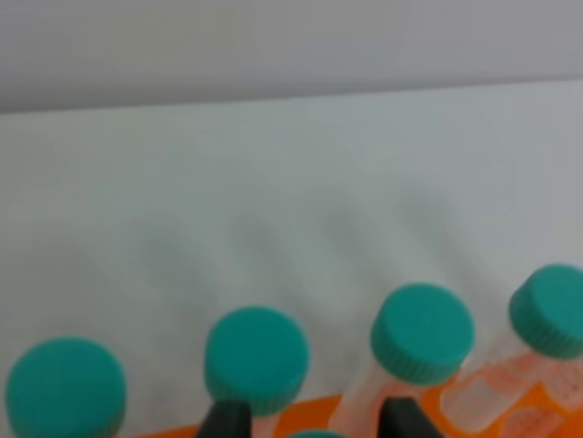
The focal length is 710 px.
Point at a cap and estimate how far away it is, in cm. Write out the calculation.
Pixel: (64, 392)
Edges: (5, 397), (125, 397)
Apparent size = 125 - 5 = 120 px
True size ≈ 2.0 cm
Distance from the camera = focal length * true size / apparent size = 710 * 2.0 / 120 = 11.8 cm
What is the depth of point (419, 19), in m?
0.330
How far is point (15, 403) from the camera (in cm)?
12.1
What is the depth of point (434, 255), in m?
0.302
